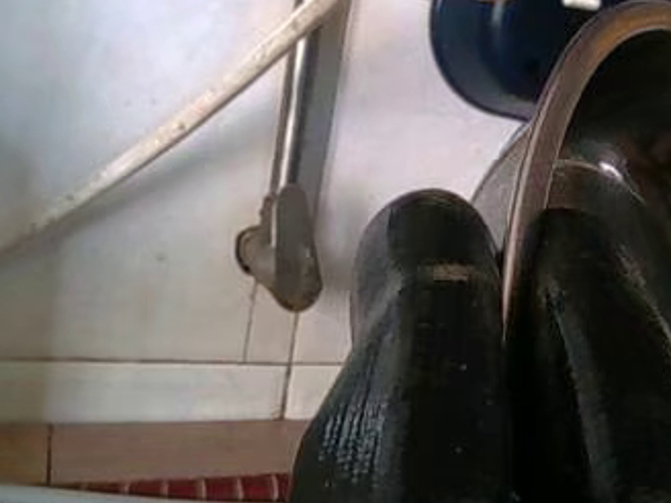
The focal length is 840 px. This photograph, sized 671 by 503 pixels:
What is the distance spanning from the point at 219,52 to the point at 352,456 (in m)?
0.420

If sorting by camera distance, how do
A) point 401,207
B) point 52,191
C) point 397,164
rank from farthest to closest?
point 397,164 > point 52,191 > point 401,207

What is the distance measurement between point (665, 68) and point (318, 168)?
1.103 ft

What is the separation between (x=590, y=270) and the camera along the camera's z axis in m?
0.078

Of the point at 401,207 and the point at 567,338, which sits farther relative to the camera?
the point at 401,207

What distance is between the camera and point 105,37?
0.439 meters

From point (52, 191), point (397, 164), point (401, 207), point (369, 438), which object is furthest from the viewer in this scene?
point (397, 164)

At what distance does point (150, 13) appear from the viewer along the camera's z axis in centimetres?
44.2

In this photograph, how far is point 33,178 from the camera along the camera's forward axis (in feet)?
1.467

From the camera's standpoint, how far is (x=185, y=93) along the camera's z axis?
1.502ft

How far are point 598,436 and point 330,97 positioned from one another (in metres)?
0.433

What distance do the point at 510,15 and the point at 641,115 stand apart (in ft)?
0.970

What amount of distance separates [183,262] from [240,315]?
48mm

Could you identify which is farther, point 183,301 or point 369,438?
point 183,301

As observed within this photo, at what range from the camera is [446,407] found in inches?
2.44

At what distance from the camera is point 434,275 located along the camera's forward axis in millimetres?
76

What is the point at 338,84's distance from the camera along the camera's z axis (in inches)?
18.97

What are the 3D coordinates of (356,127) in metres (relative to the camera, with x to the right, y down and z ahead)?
(0.014, -0.075, 0.492)

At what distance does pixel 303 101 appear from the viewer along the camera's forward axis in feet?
1.474

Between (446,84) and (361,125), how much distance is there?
0.062 metres

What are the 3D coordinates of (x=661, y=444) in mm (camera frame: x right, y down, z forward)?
(24, 15, 60)

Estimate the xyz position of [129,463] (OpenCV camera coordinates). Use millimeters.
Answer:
(-108, 112, 461)

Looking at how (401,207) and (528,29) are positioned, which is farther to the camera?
(528,29)
